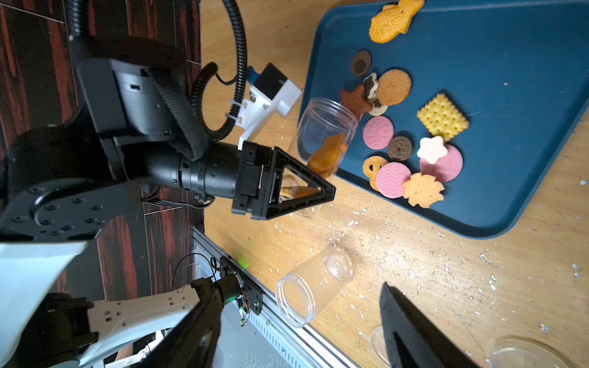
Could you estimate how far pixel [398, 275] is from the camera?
11.6 in.
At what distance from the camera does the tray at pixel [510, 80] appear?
7.9 in.
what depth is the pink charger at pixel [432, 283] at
No pink charger in view.
